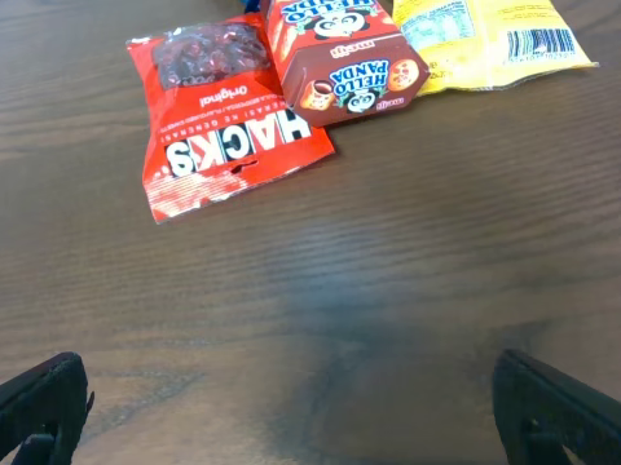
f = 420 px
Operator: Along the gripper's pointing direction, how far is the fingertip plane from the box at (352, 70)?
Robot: Approx. 17.8cm
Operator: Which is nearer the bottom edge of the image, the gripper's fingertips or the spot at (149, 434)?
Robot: The spot at (149, 434)
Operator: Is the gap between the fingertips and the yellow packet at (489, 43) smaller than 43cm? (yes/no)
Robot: Yes
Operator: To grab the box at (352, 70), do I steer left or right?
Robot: Right
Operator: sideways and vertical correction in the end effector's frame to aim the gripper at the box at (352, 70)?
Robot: Right 3.7cm, up 5.6cm
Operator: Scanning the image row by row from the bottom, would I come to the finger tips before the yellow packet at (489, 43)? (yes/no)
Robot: Yes
